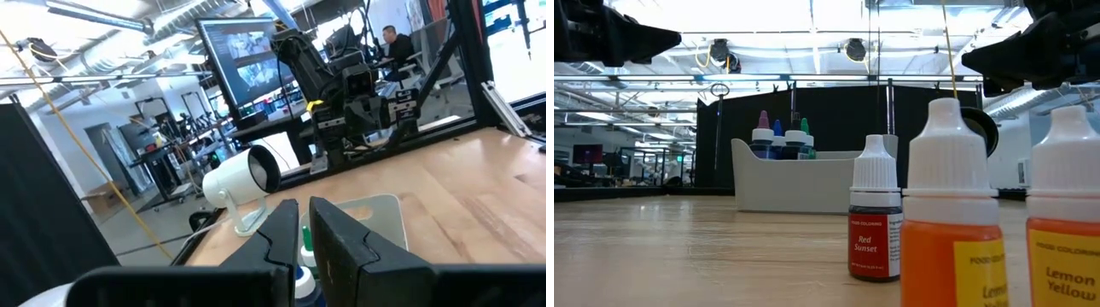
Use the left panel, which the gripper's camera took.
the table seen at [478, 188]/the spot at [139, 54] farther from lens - the spot at [139, 54]
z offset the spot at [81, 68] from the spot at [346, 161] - 3.4 meters
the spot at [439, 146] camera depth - 0.7 meters
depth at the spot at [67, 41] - 3.9 meters
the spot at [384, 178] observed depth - 0.6 meters
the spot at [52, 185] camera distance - 2.0 meters
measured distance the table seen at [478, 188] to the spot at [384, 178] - 0.2 meters
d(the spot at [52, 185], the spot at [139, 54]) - 3.2 meters
